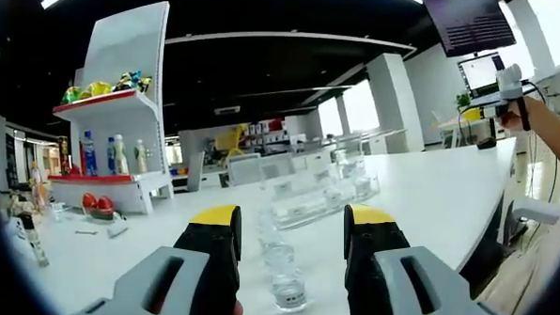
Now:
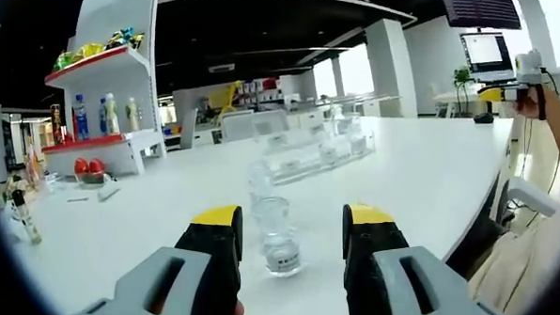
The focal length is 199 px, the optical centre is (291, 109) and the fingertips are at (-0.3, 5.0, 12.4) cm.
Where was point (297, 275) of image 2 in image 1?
[304, 311]
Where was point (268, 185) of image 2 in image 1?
[275, 232]
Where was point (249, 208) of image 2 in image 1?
[259, 254]
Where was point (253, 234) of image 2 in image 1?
[262, 275]
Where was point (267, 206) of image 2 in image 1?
[275, 254]
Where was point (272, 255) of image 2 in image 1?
[280, 293]
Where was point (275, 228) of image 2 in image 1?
[283, 270]
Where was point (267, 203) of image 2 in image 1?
[275, 251]
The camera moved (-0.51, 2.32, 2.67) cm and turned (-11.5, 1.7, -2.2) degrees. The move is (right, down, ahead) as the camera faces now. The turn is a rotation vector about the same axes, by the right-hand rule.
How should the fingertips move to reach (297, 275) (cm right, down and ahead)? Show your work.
Match in image 1: (304, 311)
Lens distortion: too large to triangulate
Estimated depth ≈ 15.9 cm
Right of the camera ≈ 0.7 cm
Down from the camera ≈ 17.9 cm
From the fingertips = (right, down, depth) - fingertips = (0.7, 17.9, 15.9) - (-0.3, 5.0, 12.4) = (1.0, 12.9, 3.5) cm
Is that point where the fingertips would close? no
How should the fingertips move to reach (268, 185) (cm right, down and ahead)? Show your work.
Match in image 1: (275, 232)
Lens distortion: too large to triangulate
Estimated depth ≈ 27.5 cm
Right of the camera ≈ -3.3 cm
Down from the camera ≈ 11.1 cm
From the fingertips = (right, down, depth) - fingertips = (-3.3, 11.1, 27.5) - (-0.3, 5.0, 12.4) = (-3.0, 6.1, 15.1) cm
Is that point where the fingertips would close? no
